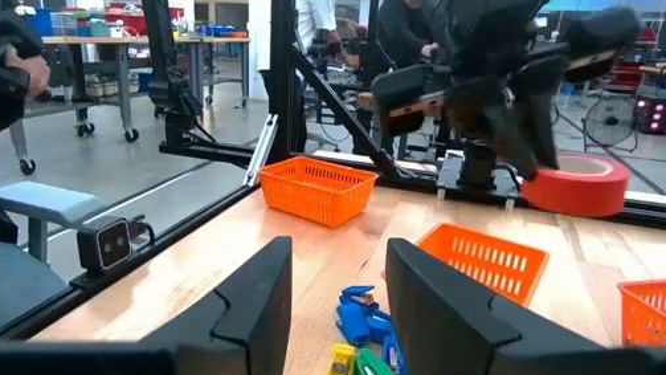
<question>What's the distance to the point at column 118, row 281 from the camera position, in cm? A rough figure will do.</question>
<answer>roughly 44 cm</answer>
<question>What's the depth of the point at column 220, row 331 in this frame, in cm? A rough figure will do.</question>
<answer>roughly 6 cm</answer>
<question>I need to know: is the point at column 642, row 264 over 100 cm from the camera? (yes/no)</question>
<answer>no</answer>
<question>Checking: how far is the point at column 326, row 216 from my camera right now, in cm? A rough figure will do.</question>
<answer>roughly 60 cm</answer>
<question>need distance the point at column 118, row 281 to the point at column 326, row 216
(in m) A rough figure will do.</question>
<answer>roughly 0.27 m</answer>
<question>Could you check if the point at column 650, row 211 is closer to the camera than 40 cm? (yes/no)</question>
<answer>no</answer>
